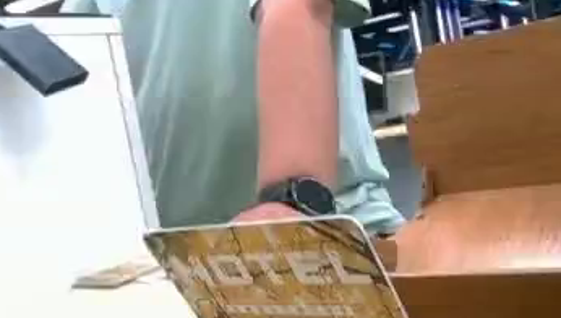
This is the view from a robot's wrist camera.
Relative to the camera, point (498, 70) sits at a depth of 25.9 centimeters.
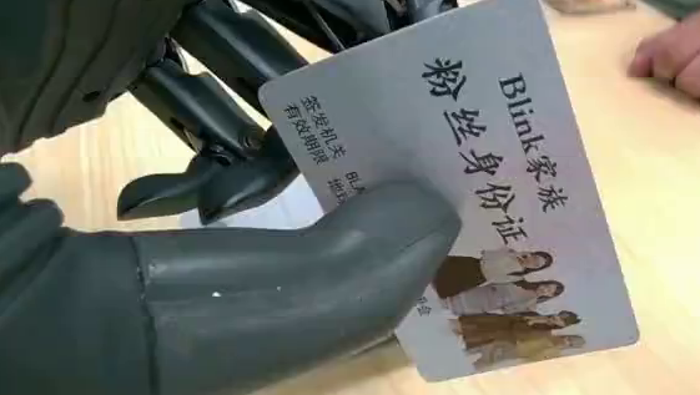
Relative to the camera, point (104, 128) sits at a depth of 28.7 centimeters.
